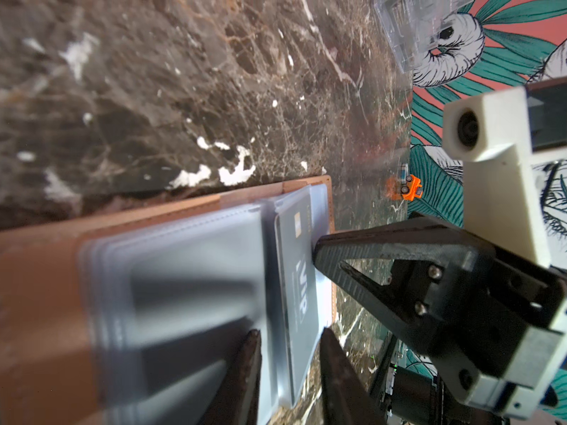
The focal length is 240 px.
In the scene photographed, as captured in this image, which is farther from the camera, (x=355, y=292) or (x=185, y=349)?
(x=355, y=292)

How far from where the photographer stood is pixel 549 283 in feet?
0.333

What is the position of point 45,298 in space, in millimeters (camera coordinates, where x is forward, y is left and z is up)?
(55, 53, -18)

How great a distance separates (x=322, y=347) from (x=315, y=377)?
0.375 ft

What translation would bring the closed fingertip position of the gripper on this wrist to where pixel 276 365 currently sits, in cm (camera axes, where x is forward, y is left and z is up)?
(2.4, 0.6, -2.3)

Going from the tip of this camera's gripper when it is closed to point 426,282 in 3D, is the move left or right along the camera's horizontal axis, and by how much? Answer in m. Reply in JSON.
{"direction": "right", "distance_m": 0.076}

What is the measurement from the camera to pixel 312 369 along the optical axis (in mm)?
172

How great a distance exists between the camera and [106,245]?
0.061m

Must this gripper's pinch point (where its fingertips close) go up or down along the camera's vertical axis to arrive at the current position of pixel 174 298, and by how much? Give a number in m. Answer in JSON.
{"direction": "up", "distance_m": 0.023}

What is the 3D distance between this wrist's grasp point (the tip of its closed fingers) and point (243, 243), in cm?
4.1

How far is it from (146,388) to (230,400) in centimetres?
2.6

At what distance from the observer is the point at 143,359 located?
0.069 m

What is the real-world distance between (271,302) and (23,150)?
96 mm

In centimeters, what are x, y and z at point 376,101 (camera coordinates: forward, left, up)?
(27.8, -11.0, 12.4)

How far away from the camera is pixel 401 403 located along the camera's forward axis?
355mm

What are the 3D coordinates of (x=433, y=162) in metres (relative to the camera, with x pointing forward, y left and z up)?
(0.592, -0.380, 0.119)

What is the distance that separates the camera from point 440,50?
57.3 cm

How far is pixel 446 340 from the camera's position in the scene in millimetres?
128

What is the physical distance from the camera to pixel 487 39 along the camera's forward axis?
0.521 meters

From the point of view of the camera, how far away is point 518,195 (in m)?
0.115

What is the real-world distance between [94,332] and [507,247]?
0.594ft

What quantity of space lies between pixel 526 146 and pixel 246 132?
0.131 metres

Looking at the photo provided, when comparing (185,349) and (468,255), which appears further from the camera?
(468,255)

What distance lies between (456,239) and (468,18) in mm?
696

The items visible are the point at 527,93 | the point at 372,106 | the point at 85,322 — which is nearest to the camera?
the point at 85,322

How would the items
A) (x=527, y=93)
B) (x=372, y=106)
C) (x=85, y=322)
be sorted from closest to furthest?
(x=85, y=322) → (x=527, y=93) → (x=372, y=106)
